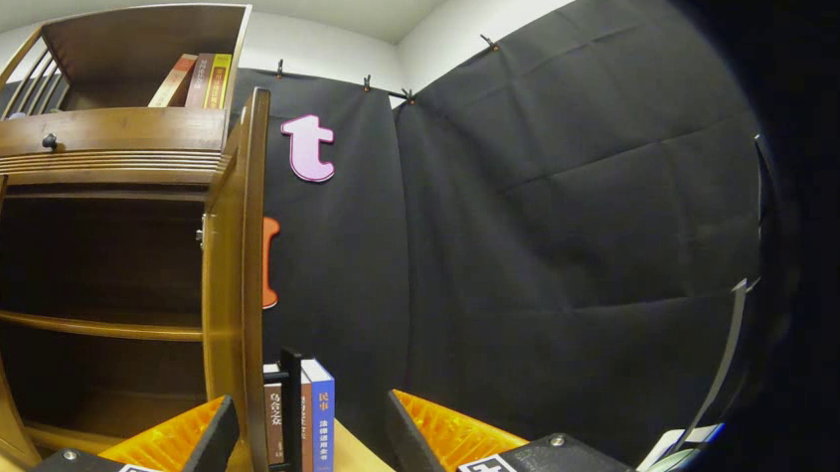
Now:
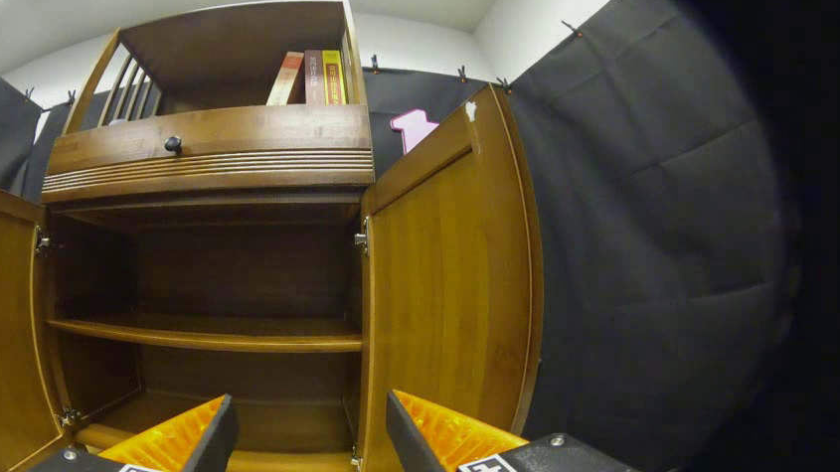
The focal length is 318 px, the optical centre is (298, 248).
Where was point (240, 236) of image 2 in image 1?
[117, 230]
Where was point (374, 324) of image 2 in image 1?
[206, 316]
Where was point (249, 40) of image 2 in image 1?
[153, 40]
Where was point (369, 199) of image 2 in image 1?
[207, 198]
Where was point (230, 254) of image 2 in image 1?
[107, 248]
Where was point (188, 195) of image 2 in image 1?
[58, 189]
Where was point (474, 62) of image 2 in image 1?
[389, 72]
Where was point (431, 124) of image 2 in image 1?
[321, 130]
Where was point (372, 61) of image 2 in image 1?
[278, 65]
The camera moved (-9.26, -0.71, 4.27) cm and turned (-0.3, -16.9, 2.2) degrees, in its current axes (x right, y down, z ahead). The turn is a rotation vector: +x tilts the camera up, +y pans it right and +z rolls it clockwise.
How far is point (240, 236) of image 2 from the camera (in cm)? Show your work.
In image 1: (117, 230)
Lens distortion: too large to triangulate
Depth: about 82.9 cm
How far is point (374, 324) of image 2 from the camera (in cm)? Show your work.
In image 1: (206, 316)
Lens distortion: too large to triangulate
Depth: about 41.4 cm
